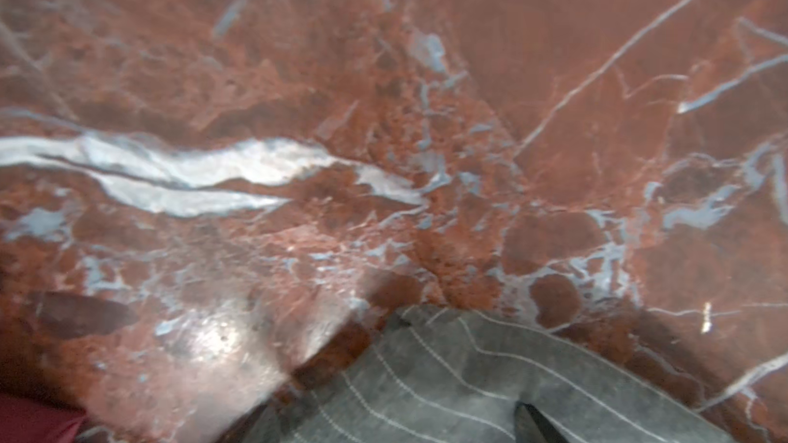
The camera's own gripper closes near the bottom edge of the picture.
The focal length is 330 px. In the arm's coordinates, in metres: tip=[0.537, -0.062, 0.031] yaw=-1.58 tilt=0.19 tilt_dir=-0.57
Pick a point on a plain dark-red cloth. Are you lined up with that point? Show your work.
Plain dark-red cloth: at (17, 435)
Spot straight below the gripper: (391, 408)
Gap right in the picture ≈ -0.103 m
Gap up in the picture ≈ 0.002 m
Picture right, in the arm's axes = (cos(yaw), sin(yaw)) = (cos(-1.58), sin(-1.58)) = (-0.009, -1.000)
Picture up, in the arm's axes = (-sin(yaw), cos(yaw)) = (1.000, -0.009)
Move = gap right × picture right + gap up × picture up = -0.103 × (-0.009, -1.000) + 0.002 × (1.000, -0.009) = (0.003, 0.103) m
Goal = tip + move = (0.537, -0.062) + (0.003, 0.103) = (0.540, 0.041) m
Distance to move = √(0.003² + 0.103²) = 0.103 m
Lined up (within 0.02 m)? 0.103 ≥ 0.02, so no
